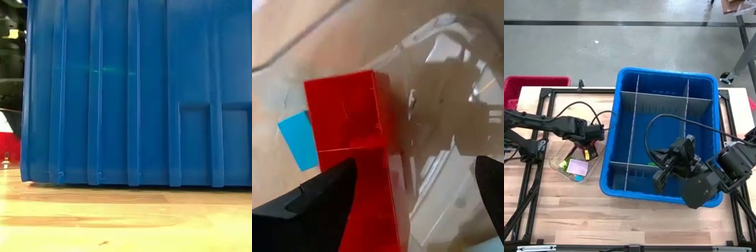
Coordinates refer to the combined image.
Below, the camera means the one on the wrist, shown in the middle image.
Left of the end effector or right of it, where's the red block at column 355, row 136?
My answer: left.
